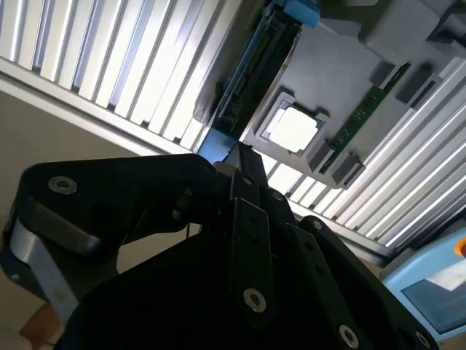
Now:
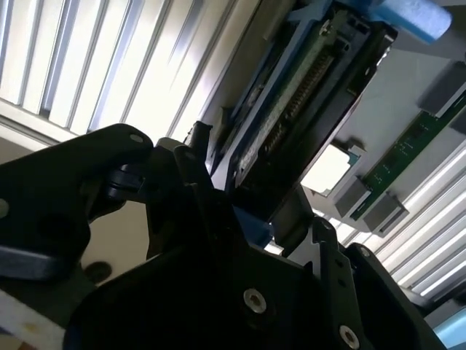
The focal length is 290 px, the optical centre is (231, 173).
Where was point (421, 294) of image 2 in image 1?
[386, 245]
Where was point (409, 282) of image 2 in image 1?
[375, 234]
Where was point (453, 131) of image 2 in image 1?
[397, 100]
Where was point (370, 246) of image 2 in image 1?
[341, 201]
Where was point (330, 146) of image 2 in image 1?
[301, 114]
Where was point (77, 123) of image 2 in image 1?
[101, 97]
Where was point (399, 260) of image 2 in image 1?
[366, 214]
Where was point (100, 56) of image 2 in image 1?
[121, 43]
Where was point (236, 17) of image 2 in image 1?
[225, 11]
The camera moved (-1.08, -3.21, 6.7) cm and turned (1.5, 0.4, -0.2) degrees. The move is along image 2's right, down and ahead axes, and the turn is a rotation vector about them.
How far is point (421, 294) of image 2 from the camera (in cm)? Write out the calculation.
In image 1: (386, 245)
Lens distortion: small
With the camera's turn undone = (386, 245) rotated by (-1.5, -0.4, 0.2) degrees = (384, 253)
Disparity in y = 253 − 294 = -41 px
Pixels from centre = 253 − 173 = 80 px
Depth = (focal length × move down − pixels from centre × move ahead) / disparity = (290 × (-3.21) − 80 × 6.7) / (-41) = (-930.9 − 536) / (-41) = -1466.9 / (-41) = 35.8 cm
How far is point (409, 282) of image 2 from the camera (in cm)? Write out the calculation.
In image 1: (375, 234)
Lens distortion: small
With the camera's turn undone = (375, 234) rotated by (-1.5, -0.4, 0.2) degrees = (373, 242)
Disparity in y = 242 − 282 = -40 px
Pixels from centre = 242 − 173 = 69 px
Depth = (focal length × move down − pixels from centre × move ahead) / disparity = (290 × (-3.21) − 69 × 6.7) / (-40) = (-930.9 − 462.3) / (-40) = -1393.2 / (-40) = 34.8 cm
